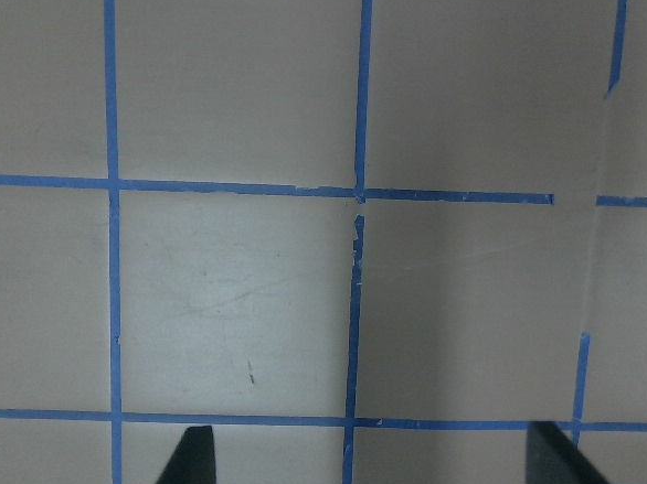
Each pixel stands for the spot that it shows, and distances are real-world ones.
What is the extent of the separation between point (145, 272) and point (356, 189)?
224 millimetres

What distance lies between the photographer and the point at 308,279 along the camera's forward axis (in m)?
0.51

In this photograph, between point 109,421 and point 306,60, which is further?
point 109,421

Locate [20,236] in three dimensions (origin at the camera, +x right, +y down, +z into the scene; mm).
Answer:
(-296, -5, 502)

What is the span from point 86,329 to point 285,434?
9.00 inches

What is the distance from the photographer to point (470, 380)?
52.6 cm

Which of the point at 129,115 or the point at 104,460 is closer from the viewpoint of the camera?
the point at 129,115

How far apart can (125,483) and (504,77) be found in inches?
22.11

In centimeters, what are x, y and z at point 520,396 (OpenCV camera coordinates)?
(20.5, 16.1, 52.9)

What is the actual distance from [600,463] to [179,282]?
48.2cm

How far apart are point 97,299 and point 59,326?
49mm

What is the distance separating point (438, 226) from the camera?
50.6cm

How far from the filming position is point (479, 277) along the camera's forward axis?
51.3cm

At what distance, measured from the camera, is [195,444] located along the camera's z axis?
0.434 feet

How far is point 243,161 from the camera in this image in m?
0.50

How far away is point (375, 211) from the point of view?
1.655 ft

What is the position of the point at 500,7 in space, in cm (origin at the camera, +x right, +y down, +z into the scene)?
(16.6, -22.1, 48.3)

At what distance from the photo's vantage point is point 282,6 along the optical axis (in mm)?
481

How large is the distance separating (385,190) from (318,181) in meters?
0.07

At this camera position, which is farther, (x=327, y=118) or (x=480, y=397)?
(x=480, y=397)

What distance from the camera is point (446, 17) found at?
484 millimetres
